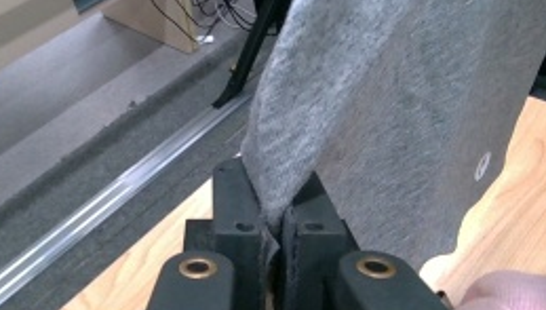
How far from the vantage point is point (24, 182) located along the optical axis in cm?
127.6

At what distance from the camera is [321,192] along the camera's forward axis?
9.5 cm

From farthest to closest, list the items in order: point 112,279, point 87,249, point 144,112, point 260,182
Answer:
1. point 144,112
2. point 87,249
3. point 112,279
4. point 260,182

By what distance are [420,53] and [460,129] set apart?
52 millimetres

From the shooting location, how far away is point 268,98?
0.289 feet

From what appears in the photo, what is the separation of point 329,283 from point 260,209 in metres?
0.020

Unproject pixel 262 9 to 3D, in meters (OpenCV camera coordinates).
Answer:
(-0.037, -0.451, 1.435)

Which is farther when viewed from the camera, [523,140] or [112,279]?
[523,140]

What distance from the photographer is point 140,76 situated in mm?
1606

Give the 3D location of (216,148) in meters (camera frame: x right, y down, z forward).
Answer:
(-0.172, -0.018, 1.351)

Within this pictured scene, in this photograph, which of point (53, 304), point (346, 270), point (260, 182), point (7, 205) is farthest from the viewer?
point (7, 205)

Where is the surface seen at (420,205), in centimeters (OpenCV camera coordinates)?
(5.6, 2.0, 18.3)

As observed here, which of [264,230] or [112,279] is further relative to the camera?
[112,279]

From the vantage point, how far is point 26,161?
4.398 feet

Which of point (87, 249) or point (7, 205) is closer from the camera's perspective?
point (87, 249)

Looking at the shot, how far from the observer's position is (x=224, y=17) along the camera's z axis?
6.069 feet

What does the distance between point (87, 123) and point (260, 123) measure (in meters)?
1.490

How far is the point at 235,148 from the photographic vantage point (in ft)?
4.428

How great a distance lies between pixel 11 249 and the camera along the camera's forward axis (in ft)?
3.664

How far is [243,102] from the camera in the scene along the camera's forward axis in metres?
1.482

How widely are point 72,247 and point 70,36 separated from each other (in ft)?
3.499

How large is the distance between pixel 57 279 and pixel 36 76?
91.7cm

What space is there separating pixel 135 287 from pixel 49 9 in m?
1.064
